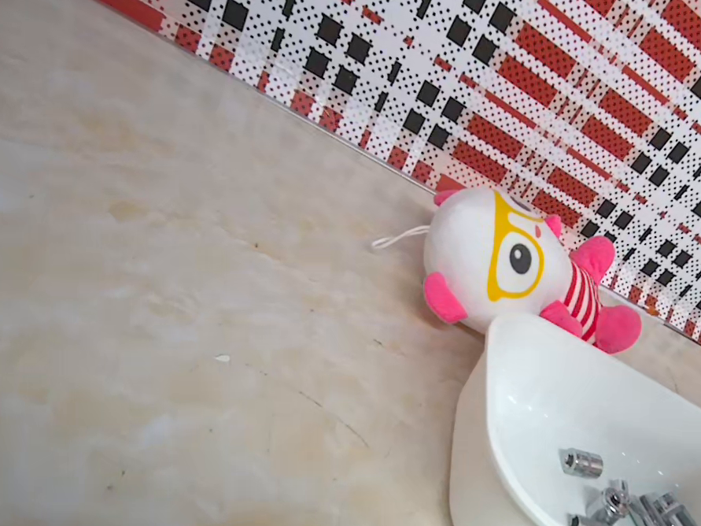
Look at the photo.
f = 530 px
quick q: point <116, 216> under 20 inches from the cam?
Yes

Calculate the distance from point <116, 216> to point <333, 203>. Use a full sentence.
As the crow flies, point <116, 216> to point <333, 203> is 7 inches.

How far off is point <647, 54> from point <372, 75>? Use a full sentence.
The distance of point <372, 75> from point <647, 54> is about 12 inches.

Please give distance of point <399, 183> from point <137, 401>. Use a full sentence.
As the crow flies, point <399, 183> to point <137, 401> is 14 inches.

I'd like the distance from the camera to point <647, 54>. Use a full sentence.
The camera is separated from point <647, 54> by 21 inches.

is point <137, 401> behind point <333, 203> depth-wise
No

